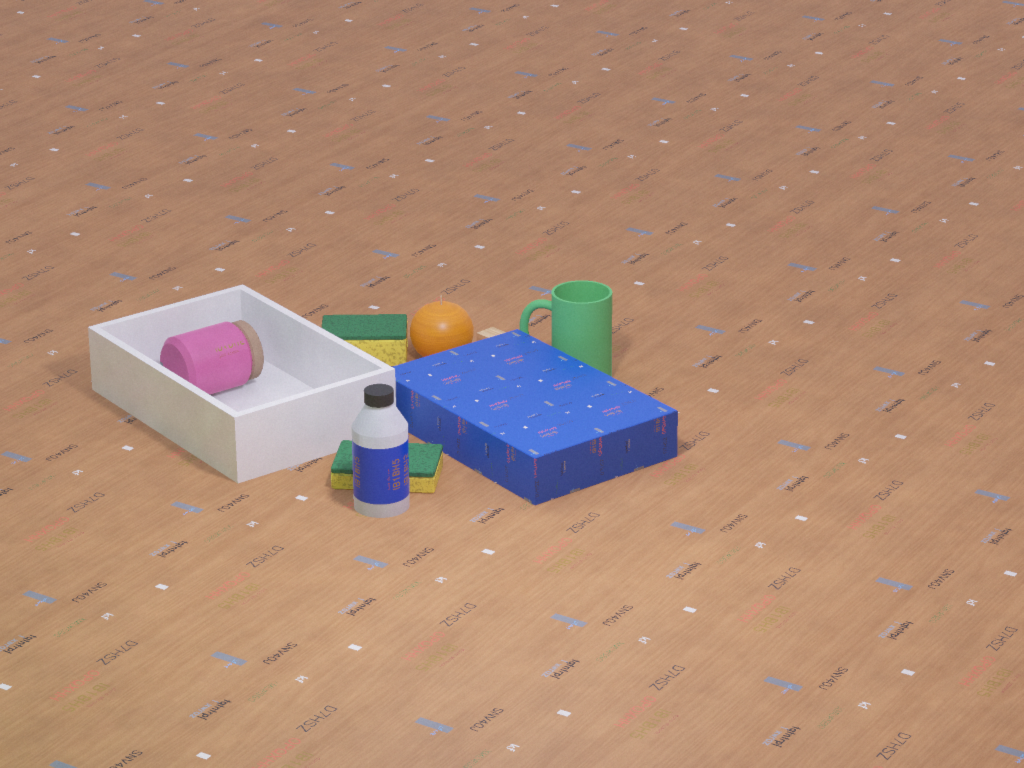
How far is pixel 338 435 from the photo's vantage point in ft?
10.421

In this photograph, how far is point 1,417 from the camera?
3.268 m

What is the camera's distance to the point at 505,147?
4052 millimetres

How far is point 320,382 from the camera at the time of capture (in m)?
3.309

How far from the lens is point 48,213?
3836 mm

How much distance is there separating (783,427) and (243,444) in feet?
1.907

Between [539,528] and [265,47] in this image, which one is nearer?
[539,528]

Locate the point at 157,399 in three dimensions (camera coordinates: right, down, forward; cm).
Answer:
(-37.7, 1.6, 321.3)

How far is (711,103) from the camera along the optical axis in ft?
13.822

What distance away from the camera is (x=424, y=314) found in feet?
11.054

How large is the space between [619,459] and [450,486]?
0.177 m

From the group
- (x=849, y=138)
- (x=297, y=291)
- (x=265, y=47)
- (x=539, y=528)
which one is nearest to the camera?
(x=539, y=528)

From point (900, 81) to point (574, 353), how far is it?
1.170 m

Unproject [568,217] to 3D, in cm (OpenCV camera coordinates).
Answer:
(7.1, -21.0, 381.0)

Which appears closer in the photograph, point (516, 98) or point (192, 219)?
point (192, 219)

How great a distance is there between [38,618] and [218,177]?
1.208m

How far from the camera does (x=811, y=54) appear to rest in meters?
4.412
